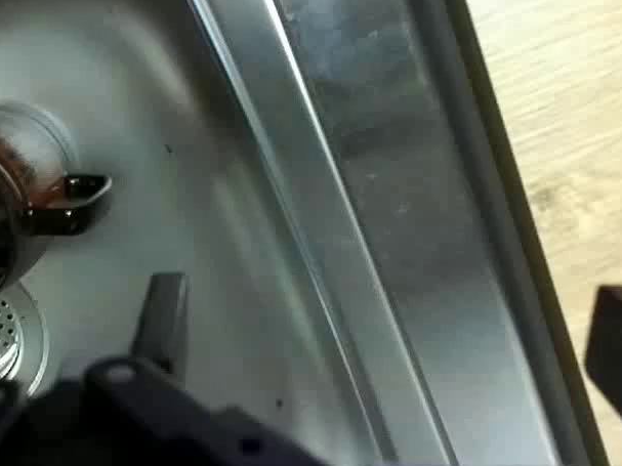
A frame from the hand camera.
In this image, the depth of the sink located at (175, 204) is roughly 45.7 cm.
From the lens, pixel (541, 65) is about 39.7 cm away.
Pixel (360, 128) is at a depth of 34.3 cm.
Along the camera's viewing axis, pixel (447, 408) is 37.7 cm out.
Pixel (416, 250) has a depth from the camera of 36.1 cm.
